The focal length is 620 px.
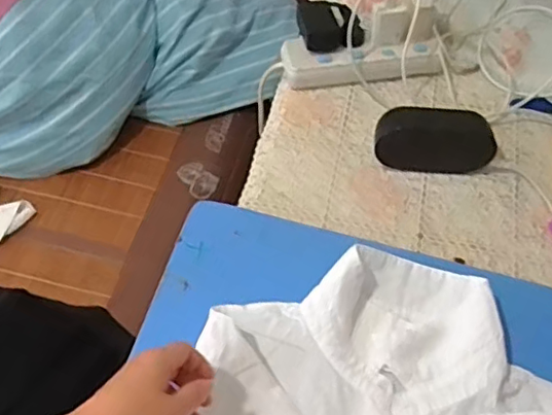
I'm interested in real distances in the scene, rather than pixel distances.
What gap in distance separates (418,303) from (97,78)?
0.707m

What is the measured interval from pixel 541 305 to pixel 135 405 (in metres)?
0.448

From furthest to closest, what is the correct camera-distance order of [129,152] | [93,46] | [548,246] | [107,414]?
[129,152] → [93,46] → [548,246] → [107,414]

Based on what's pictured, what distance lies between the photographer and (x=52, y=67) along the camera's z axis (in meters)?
1.031

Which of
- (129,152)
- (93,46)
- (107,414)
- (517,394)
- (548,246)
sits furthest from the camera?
(129,152)

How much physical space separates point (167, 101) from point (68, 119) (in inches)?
7.69

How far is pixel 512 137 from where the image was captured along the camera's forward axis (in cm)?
78.5

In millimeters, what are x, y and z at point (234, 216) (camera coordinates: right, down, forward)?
(-46, 10, 691)

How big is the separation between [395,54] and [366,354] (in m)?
0.409

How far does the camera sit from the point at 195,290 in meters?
0.648

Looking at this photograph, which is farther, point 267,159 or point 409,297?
point 267,159

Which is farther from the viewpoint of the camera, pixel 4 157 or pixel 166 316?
pixel 4 157

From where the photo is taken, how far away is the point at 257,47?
3.932 ft

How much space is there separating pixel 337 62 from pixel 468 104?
18.3cm

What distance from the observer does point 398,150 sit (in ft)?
2.417

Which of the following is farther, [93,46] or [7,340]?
[93,46]

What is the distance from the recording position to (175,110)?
3.916ft

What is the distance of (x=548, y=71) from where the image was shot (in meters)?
0.824

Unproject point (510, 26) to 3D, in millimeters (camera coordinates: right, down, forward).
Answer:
(318, -245, 845)

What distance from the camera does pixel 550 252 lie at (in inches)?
27.62

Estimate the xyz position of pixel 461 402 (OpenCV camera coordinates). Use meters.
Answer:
(0.169, 0.178, 0.569)

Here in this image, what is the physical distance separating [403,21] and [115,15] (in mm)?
536

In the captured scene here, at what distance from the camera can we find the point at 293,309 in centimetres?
62.4
